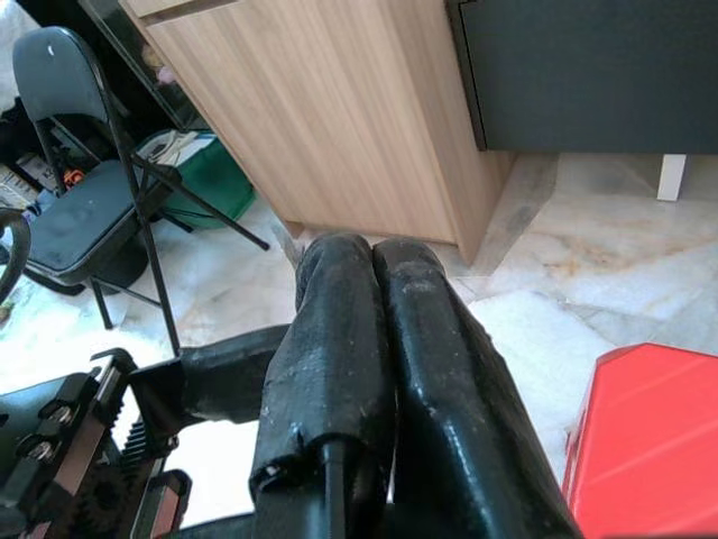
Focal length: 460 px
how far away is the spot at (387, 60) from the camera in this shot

The spot at (387, 60) sits about 73.0 cm away.

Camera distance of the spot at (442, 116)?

Close to 86.6 cm.

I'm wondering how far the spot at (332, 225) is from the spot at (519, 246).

I'd say 49.2 cm.

